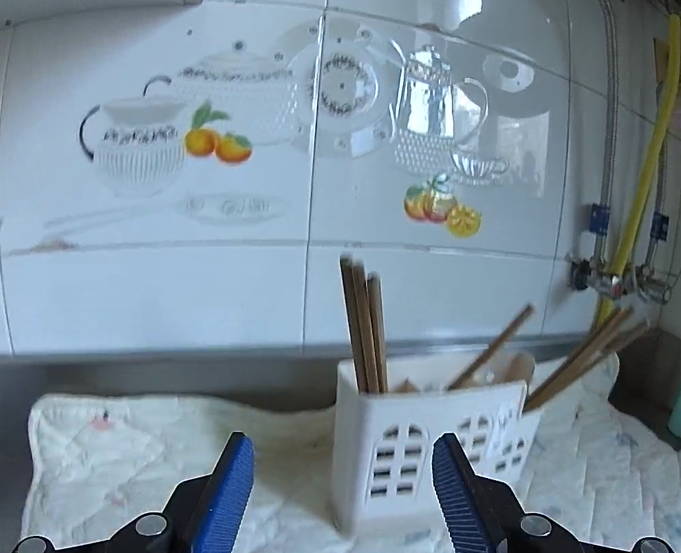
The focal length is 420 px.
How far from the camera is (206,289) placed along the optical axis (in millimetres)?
406

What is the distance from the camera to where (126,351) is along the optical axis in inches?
15.48

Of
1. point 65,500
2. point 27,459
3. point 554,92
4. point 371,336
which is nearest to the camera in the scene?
point 371,336

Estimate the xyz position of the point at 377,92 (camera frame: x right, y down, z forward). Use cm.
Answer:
(3.7, -19.1, 40.9)

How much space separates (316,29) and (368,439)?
0.381 m

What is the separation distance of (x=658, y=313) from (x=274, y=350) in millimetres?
681

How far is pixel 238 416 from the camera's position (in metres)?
0.396

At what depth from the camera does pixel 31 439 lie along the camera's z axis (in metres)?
0.332

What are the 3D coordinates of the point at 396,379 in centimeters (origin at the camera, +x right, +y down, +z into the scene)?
(4.8, 8.6, 34.9)

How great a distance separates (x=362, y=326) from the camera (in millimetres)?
253

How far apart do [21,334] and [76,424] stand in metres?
0.115

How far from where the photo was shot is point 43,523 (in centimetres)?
26.1

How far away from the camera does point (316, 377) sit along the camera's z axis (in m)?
0.432

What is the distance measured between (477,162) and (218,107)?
0.932 feet

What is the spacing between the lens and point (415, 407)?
0.288 m

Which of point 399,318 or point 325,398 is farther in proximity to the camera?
point 399,318

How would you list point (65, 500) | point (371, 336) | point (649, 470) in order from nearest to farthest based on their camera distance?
1. point (371, 336)
2. point (65, 500)
3. point (649, 470)

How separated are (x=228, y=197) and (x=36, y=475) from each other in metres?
0.351

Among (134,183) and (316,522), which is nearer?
(316,522)

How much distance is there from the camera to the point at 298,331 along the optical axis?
1.453 ft

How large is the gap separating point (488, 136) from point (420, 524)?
41.5cm

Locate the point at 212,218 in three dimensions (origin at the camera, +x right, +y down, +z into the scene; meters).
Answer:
(-0.122, -0.058, 0.393)

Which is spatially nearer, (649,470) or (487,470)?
(487,470)
